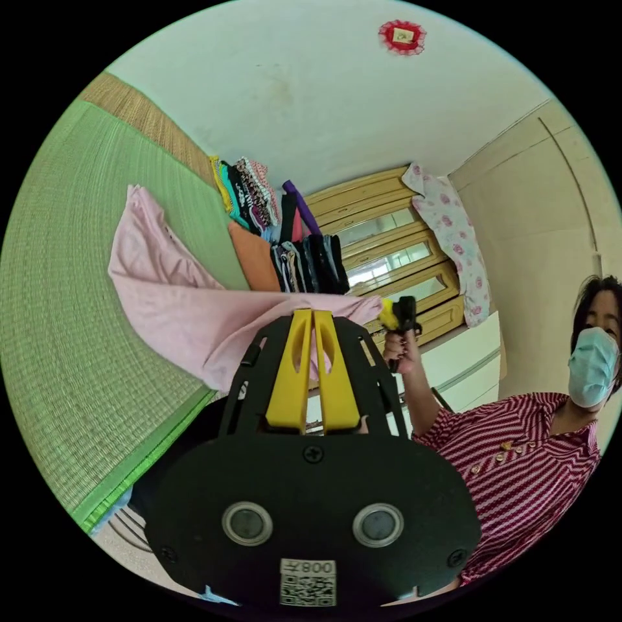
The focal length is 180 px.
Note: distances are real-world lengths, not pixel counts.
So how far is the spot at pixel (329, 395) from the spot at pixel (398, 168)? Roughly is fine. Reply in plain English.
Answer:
Straight-line distance, the spot at pixel (329, 395) to the spot at pixel (398, 168): 1952 millimeters.
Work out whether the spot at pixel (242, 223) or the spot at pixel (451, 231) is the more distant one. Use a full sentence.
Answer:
Seen from the camera, of the spot at pixel (242, 223) and the spot at pixel (451, 231) the further one is the spot at pixel (451, 231).
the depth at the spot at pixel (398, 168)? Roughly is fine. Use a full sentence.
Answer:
The distance from the camera to the spot at pixel (398, 168) comes out to 1214 millimeters.
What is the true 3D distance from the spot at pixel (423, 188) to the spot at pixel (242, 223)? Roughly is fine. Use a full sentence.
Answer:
The direct distance between the spot at pixel (423, 188) and the spot at pixel (242, 223) works out to 1538 millimeters.
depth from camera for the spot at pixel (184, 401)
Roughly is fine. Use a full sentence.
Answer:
The range from the camera to the spot at pixel (184, 401) is 195 millimeters.
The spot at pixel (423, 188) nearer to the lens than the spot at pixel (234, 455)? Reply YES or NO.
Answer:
NO
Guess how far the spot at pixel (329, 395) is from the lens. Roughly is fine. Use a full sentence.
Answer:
The distance between the lens and the spot at pixel (329, 395) is 70 millimeters.
